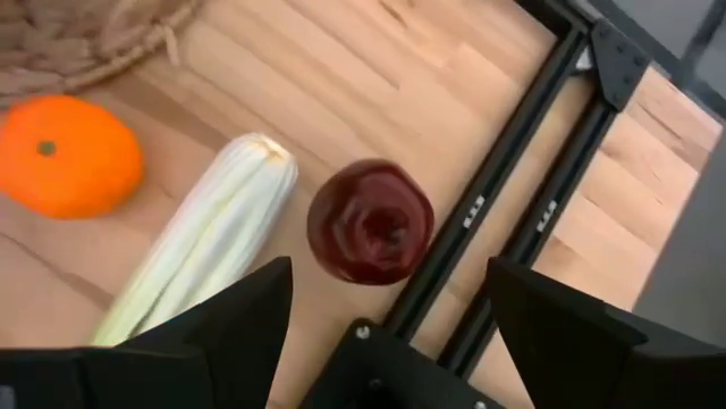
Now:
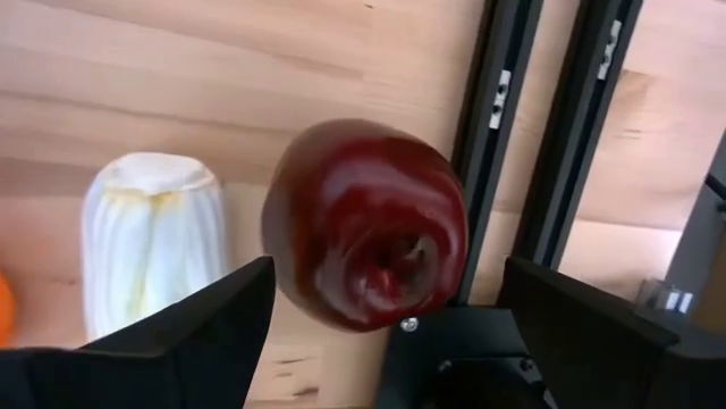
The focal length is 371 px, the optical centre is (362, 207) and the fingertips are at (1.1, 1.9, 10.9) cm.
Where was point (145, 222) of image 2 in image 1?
[260, 161]
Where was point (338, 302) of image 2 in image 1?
[343, 246]
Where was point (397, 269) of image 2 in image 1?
[385, 239]
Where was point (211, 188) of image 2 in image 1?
[296, 169]
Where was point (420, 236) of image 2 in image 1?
[403, 223]
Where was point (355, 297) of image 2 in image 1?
[355, 246]
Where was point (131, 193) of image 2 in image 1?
[262, 144]
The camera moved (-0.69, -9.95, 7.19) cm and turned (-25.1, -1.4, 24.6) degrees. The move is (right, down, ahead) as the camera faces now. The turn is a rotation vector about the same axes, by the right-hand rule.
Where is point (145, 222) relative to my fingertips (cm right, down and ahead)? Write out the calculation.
Same point in image 1: (260, 161)
Lens distortion: small
With the camera's turn undone = (260, 161) rotated by (25.1, 1.4, -24.6) degrees = (208, 36)
Disparity in y = 36 - 222 = -186 px
Pixels from centre = 36 - 207 = -171 px
Depth = (focal length * move down - pixels from centre * move ahead) / disparity = (371 * (-9.95) - (-171) * 7.19) / (-186) = (-3691.45 - (-1229.49)) / (-186) = -2461.96 / (-186) = 13.2 cm
Right of the camera = (x - centre x) * depth / focal length = (145 - 362) * 13.2 / 371 = -7.7 cm
Down from the camera = (y - centre y) * depth / focal length = (222 - 207) * 13.2 / 371 = 0.5 cm
From the fingertips = (right, down, depth) - fingertips = (-7.7, 0.5, 13.2) - (1.1, 1.9, 10.9) = (-8.8, -1.4, 2.3) cm
Between the fingers? no
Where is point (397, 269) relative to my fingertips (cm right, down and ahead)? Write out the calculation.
Same point in image 1: (385, 239)
Lens distortion: small
With the camera's turn undone = (385, 239) rotated by (25.1, 1.4, -24.6) degrees = (371, 60)
Disparity in y = 60 - 269 = -209 px
Pixels from centre = 60 - 207 = -147 px
Depth = (focal length * move down - pixels from centre * move ahead) / disparity = (371 * (-9.95) - (-147) * 7.19) / (-209) = (-3691.45 - (-1056.93)) / (-209) = -2634.52 / (-209) = 12.6 cm
Right of the camera = (x - centre x) * depth / focal length = (397 - 362) * 12.6 / 371 = 1.2 cm
Down from the camera = (y - centre y) * depth / focal length = (269 - 207) * 12.6 / 371 = 2.1 cm
From the fingertips = (right, down, depth) - fingertips = (1.2, 2.1, 12.6) - (1.1, 1.9, 10.9) = (0.1, 0.2, 1.7) cm
Between the fingers? maybe
